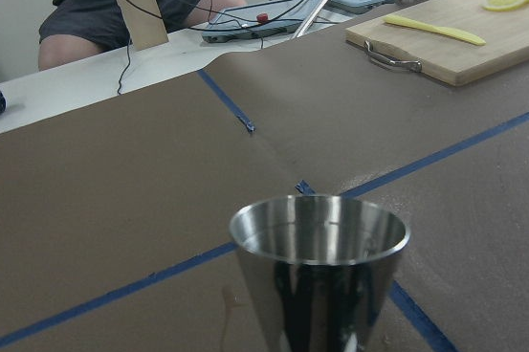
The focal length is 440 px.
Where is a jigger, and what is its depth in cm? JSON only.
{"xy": [327, 275], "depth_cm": 15.5}
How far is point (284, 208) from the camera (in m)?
0.21
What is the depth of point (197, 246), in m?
0.34
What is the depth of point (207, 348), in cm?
26.2
